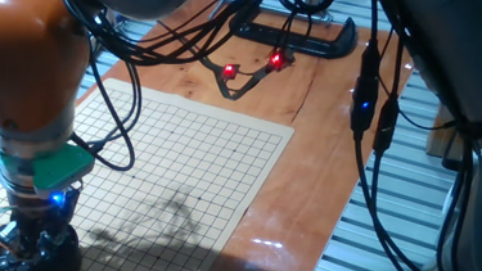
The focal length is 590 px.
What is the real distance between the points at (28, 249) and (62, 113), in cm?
27.2
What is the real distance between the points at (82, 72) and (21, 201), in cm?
21.3
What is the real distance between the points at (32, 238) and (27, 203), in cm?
8.3
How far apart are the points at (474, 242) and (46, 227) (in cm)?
59.8
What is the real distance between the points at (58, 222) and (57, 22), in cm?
36.2
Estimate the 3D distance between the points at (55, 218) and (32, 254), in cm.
6.9
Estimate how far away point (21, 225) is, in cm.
80.7
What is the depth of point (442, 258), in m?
0.71
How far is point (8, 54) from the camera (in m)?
0.57
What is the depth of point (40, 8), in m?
0.56
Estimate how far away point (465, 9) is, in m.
0.46
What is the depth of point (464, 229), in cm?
68.7
